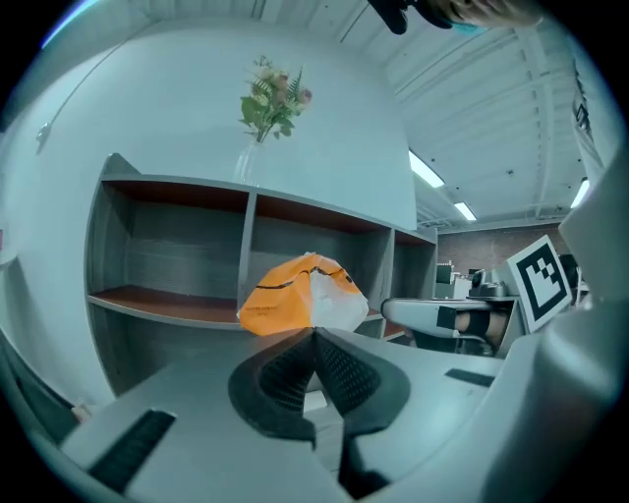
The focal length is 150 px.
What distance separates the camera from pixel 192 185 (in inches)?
7.10

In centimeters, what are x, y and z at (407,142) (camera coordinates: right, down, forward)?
(50.3, -59.6, 61.9)

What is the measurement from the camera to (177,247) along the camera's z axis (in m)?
0.257

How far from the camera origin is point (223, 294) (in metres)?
0.297

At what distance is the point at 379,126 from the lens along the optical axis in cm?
53.3

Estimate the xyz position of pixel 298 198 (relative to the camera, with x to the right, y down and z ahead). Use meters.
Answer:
(-0.028, -0.090, 0.240)

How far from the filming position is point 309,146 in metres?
0.391

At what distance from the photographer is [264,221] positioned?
336 mm

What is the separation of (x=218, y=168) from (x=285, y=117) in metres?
0.197

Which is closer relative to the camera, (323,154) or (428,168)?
(323,154)

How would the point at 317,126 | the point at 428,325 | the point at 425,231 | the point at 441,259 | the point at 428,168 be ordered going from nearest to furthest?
the point at 428,325
the point at 317,126
the point at 425,231
the point at 428,168
the point at 441,259

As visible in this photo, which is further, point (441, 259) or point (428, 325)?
point (441, 259)

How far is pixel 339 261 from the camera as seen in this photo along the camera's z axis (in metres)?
0.419

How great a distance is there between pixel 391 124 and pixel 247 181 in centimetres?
82.2

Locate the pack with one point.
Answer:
(296, 301)

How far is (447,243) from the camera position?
357.7 cm

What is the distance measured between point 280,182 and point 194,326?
362 mm

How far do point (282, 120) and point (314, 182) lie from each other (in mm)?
181
